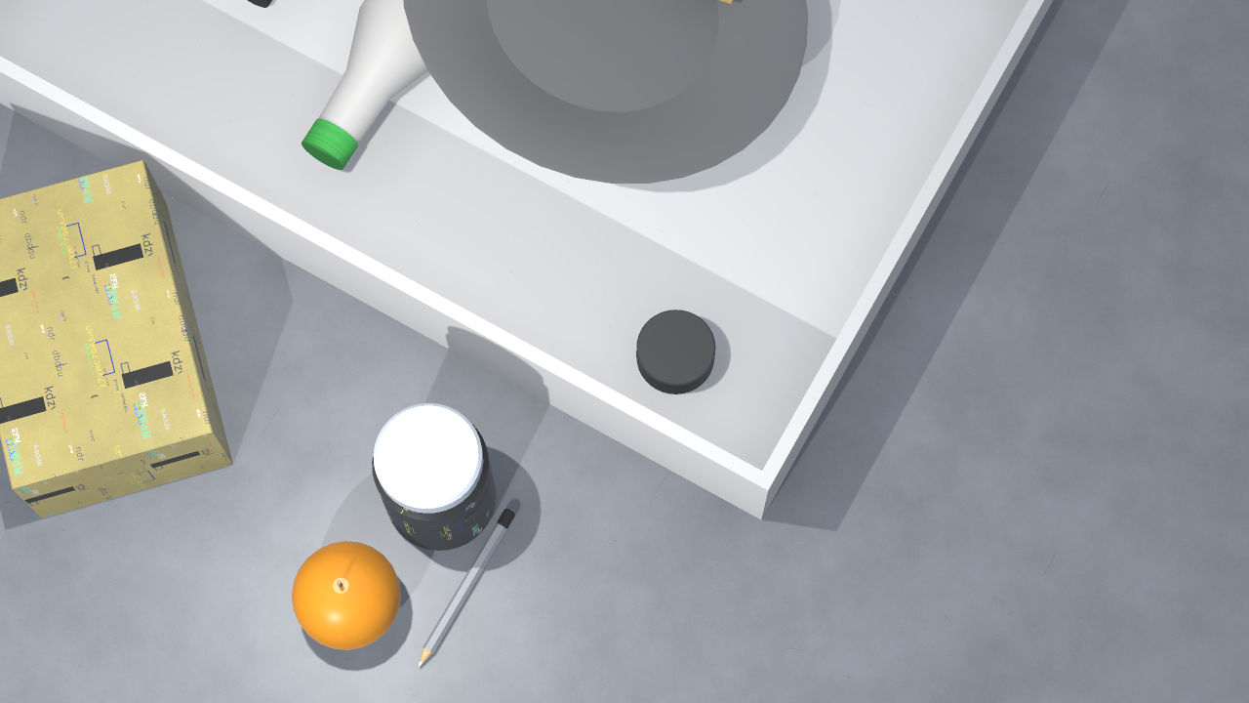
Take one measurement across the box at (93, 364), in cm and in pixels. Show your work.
True span ≈ 18.7 cm
Edges: (48, 185), (126, 493)
Span in pixels = √((126 - 48)² + (493 - 185)²) = 318 px
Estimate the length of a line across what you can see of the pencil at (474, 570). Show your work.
True span ≈ 10.6 cm
Edges: (418, 666), (510, 510)
Span in pixels = √((510 - 418)² + (666 - 510)²) = 181 px
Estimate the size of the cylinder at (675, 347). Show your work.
True span ≈ 5.1 cm
Edges: (675, 310), (675, 393)
Span in pixels = 393 - 310 = 83 px
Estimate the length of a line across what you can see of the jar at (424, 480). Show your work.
True span ≈ 6.4 cm
Edges: (382, 497), (488, 455)
Span in pixels = √((488 - 382)² + (497 - 455)²) = 114 px
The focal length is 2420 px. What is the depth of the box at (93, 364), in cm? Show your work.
Depth = focal length × true span / span in pixels = 2420 × 18.7 / 318 = 142.3 cm
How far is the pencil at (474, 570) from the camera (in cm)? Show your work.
Depth = focal length × true span / span in pixels = 2420 × 10.6 / 181 = 141.7 cm
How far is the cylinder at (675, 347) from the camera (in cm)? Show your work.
Depth = focal length × true span / span in pixels = 2420 × 5.1 / 83 = 148.7 cm
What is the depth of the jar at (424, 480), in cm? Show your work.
Depth = focal length × true span / span in pixels = 2420 × 6.4 / 114 = 135.9 cm
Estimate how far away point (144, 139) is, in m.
1.438
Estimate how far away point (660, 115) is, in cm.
147.0
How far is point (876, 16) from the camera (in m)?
1.538
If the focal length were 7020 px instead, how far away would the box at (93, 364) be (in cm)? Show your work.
Depth = focal length × true span / span in pixels = 7020 × 18.7 / 318 = 412.8 cm
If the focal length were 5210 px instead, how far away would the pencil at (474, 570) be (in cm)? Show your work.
Depth = focal length × true span / span in pixels = 5210 × 10.6 / 181 = 305.1 cm
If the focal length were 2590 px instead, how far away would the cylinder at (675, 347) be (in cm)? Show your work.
Depth = focal length × true span / span in pixels = 2590 × 5.1 / 83 = 159.1 cm
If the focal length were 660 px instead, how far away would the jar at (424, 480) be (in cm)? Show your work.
Depth = focal length × true span / span in pixels = 660 × 6.4 / 114 = 37.1 cm
